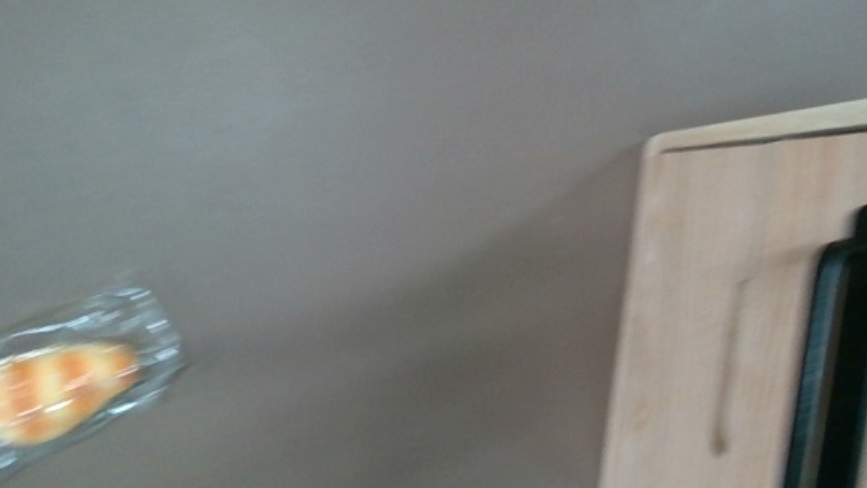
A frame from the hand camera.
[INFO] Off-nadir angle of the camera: 13 deg
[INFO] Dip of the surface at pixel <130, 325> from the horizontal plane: 10 deg
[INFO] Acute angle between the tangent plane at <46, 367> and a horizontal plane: 47 deg
